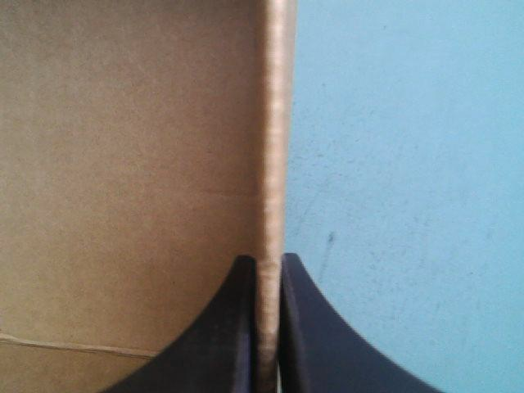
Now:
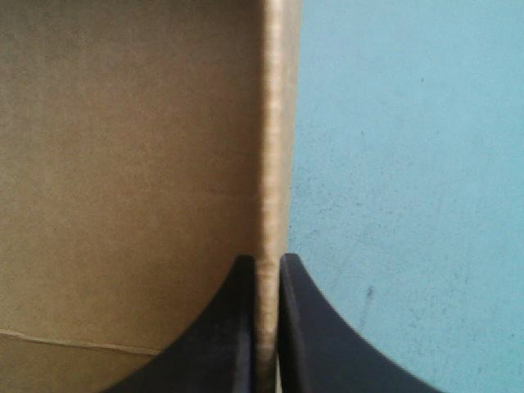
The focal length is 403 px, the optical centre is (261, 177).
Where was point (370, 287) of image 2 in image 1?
[331, 234]
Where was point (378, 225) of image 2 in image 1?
[339, 174]
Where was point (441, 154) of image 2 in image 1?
[403, 101]
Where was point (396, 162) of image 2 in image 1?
[357, 112]
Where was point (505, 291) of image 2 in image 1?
[465, 232]
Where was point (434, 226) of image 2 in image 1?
[394, 173]
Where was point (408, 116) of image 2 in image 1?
[369, 65]
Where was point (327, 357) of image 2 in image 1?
on the gripper
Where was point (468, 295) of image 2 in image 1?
[428, 237]
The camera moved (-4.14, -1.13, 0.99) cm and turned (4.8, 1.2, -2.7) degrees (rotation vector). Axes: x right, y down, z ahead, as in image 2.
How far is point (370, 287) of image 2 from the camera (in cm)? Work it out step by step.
In image 1: (331, 234)
Lens distortion: small
Without the rotation = (331, 234) rotated by (-4.8, -1.2, 2.7) degrees = (320, 272)
Parallax in x = 320 - 370 = -50 px
Pixels from centre = 320 - 261 = 59 px
Depth = (focal length × move right - pixels from centre × move ahead) / parallax = (403 × (-4.14) - 59 × 0.99) / (-50) = (-1668.42 - 58.41) / (-50) = -1726.83 / (-50) = 34.5 cm
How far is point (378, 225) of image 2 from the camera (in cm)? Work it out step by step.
In image 1: (339, 174)
Lens distortion: small
Without the rotation = (339, 174) rotated by (-4.8, -1.2, 2.7) degrees = (330, 211)
Parallax in x = 330 - 378 = -48 px
Pixels from centre = 330 - 261 = 69 px
Depth = (focal length × move right - pixels from centre × move ahead) / parallax = (403 × (-4.14) - 69 × 0.99) / (-48) = (-1668.42 - 68.31) / (-48) = -1736.73 / (-48) = 36.2 cm
